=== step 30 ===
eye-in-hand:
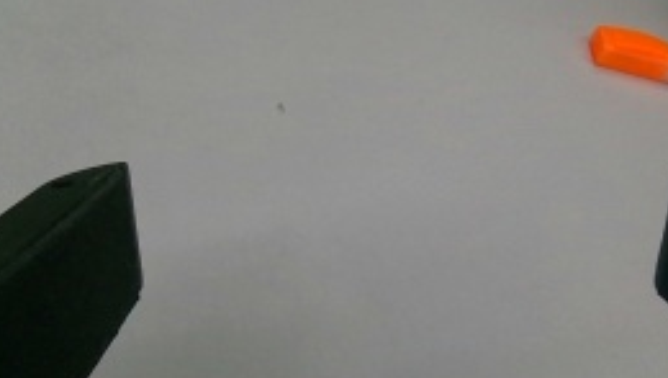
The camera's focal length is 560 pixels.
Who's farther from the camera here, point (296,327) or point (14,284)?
Point (296,327).
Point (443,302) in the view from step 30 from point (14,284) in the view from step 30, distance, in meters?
Roughly 0.15m.
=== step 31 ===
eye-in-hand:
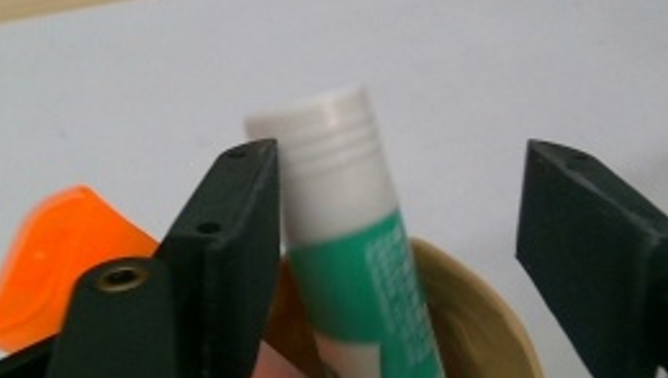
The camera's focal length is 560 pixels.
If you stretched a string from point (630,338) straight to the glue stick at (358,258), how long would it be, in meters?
Roughly 0.04m.
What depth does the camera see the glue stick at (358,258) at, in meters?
Roughly 0.10m.
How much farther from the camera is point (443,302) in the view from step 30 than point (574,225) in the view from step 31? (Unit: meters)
0.11m.
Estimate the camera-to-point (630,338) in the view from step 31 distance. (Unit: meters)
Roughly 0.07m.
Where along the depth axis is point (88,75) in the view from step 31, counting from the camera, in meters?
Roughly 0.29m.
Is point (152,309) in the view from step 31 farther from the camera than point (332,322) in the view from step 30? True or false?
False.
